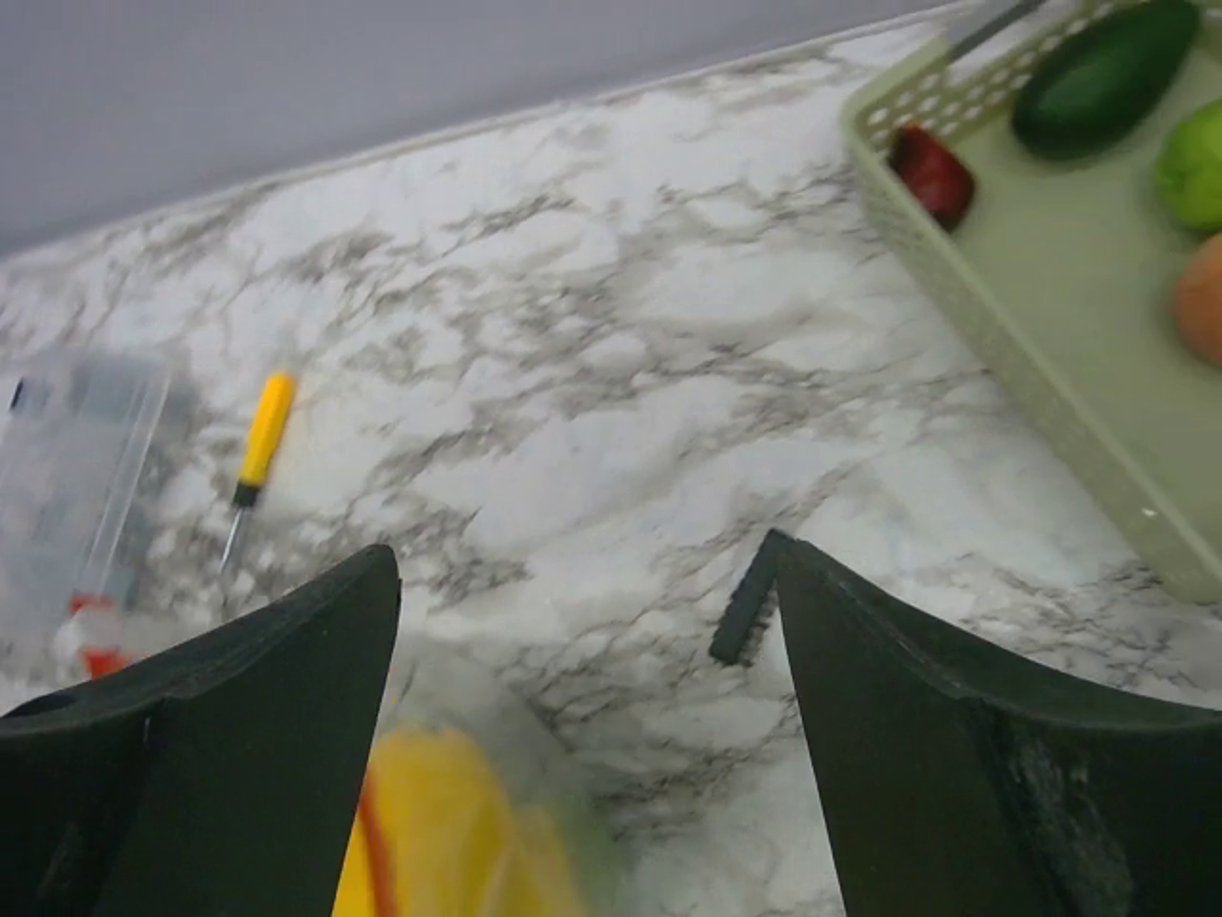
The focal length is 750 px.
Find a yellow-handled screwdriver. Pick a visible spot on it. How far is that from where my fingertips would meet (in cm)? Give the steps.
Where the fingertips would meet: at (585, 562), depth ≈ 14.9 cm
Yellow-handled screwdriver: at (270, 421), depth ≈ 52.7 cm
Ahead = object depth - fingertip depth = 52.7 - 14.9 = 37.8 cm
Right of the fingertips ≈ -23.8 cm
Down from the fingertips ≈ -4.9 cm
Total distance = √(ahead² + right² + down²) = √(37.8² + (-23.8)² + (-4.9)²) = 44.9 cm
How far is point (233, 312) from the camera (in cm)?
58.2
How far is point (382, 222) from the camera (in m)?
0.56
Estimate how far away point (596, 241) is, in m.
0.50
